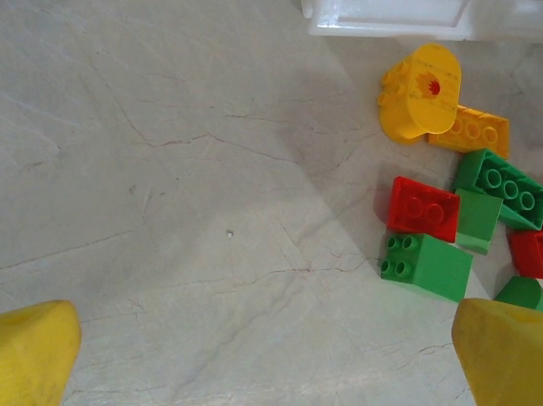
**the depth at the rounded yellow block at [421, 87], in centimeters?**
23.8

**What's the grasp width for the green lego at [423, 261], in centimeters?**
3.0

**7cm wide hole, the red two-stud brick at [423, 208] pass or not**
Yep

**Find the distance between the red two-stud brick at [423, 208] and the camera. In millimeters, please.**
237

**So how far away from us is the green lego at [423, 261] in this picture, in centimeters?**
21.9

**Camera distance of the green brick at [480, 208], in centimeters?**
24.5

